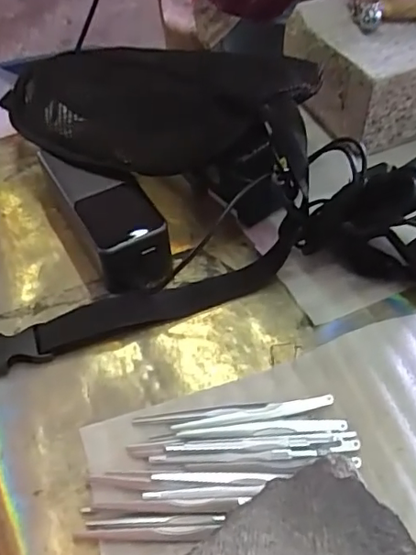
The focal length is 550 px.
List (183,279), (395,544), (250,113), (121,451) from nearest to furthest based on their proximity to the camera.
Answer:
(395,544)
(121,451)
(250,113)
(183,279)

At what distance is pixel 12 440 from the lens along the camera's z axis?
343 millimetres

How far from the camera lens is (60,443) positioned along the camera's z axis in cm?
34.3

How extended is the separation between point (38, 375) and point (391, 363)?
0.765ft

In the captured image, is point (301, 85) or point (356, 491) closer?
point (356, 491)

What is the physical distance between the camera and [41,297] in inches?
16.36

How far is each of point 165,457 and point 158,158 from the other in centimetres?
21.5

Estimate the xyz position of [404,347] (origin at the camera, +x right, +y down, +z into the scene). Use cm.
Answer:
(13.0, 4.7, 35.8)

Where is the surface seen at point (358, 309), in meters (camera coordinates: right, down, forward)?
(0.111, 0.023, 0.400)

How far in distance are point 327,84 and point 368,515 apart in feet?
1.241

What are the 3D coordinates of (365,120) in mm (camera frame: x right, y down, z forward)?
(134, -133, 475)

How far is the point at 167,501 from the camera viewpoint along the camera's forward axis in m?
0.309

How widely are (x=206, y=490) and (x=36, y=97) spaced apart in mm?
416

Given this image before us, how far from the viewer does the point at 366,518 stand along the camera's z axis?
25.0 cm

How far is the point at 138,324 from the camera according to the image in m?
0.388

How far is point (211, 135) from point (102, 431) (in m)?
0.219

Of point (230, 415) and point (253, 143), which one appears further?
point (253, 143)

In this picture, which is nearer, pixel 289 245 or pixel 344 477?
pixel 344 477

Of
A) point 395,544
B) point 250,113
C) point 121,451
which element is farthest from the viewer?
point 250,113

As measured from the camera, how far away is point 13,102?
57.0 cm

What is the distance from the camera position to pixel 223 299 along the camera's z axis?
0.411 metres

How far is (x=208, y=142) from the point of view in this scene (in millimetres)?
405

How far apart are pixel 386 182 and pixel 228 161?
0.112m
